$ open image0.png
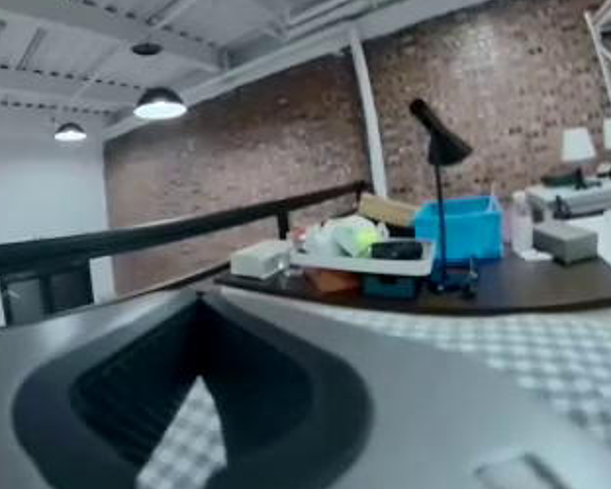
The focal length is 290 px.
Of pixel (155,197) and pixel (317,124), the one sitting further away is pixel (155,197).
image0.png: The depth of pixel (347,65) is 2.8 meters.
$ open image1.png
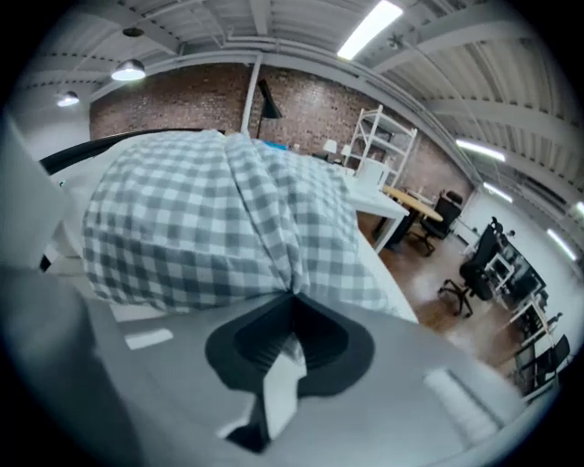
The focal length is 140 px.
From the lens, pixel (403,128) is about 1.8 meters away.
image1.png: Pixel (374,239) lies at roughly 2.0 meters from the camera.
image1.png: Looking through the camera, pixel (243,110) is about 2.0 meters away.
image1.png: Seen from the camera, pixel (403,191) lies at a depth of 3.1 meters.
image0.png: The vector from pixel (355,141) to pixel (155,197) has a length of 3.6 meters.
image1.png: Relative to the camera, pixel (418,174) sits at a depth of 2.8 meters.
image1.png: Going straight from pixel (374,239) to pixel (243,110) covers 3.3 meters.
